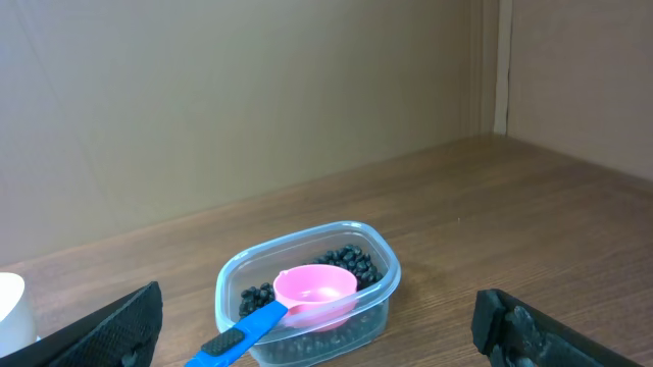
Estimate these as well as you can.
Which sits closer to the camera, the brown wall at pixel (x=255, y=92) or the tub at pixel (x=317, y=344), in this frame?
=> tub
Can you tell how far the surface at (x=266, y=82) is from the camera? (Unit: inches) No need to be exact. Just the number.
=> 22
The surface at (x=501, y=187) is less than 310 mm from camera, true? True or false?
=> false
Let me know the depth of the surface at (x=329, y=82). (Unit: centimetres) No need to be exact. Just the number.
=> 59
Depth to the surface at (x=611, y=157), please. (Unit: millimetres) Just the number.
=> 497
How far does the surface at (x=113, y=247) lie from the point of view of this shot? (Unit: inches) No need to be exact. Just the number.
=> 22
